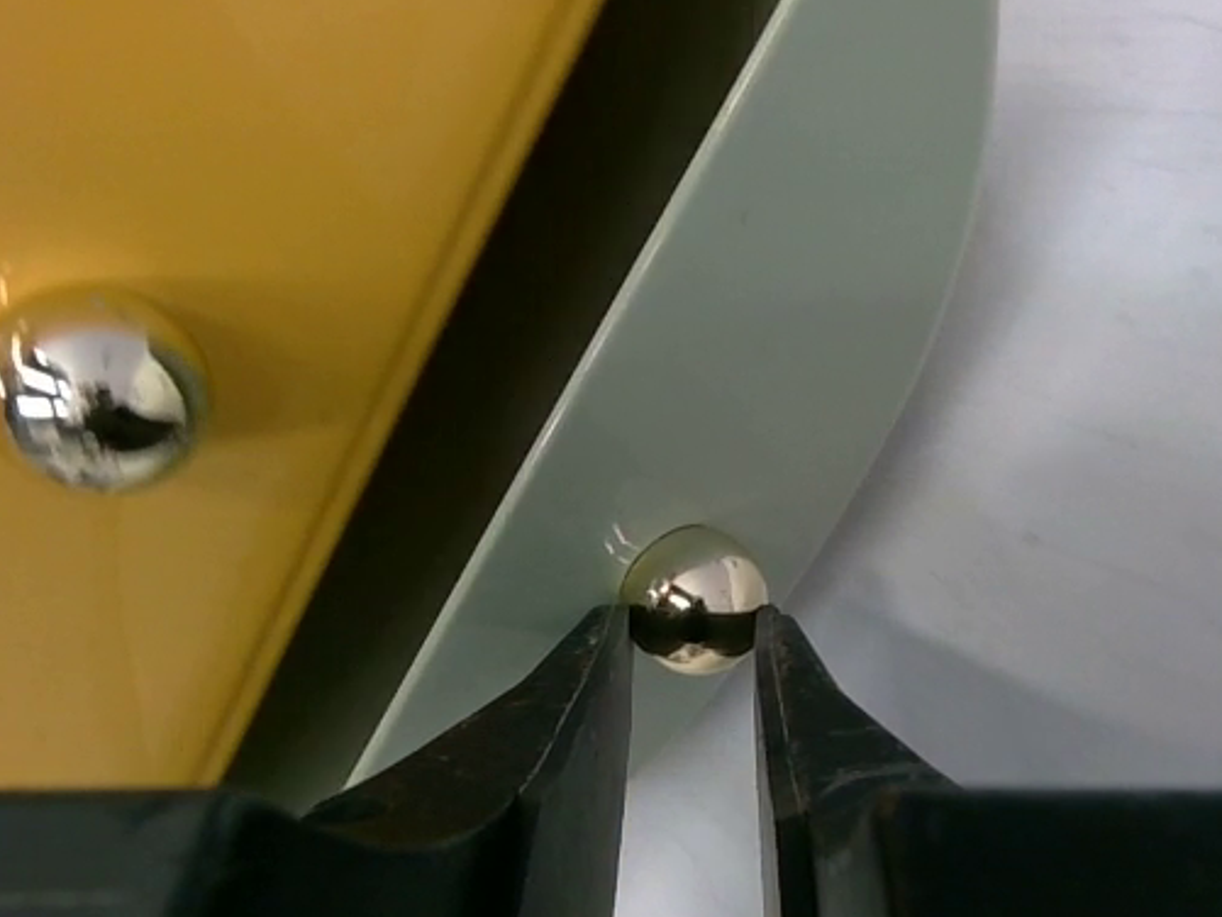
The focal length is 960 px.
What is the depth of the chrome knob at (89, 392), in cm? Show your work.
Real span: about 1.9 cm
Edges: (23, 459), (164, 318)
Span in pixels = sqrt((164 - 23)^2 + (459 - 318)^2) = 199 px
Distance from the camera = focal length * real span / span in pixels = 960 * 1.9 / 199 = 9.2 cm
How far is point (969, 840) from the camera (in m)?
0.034
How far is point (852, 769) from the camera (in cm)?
8.5
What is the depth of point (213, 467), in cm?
10.6
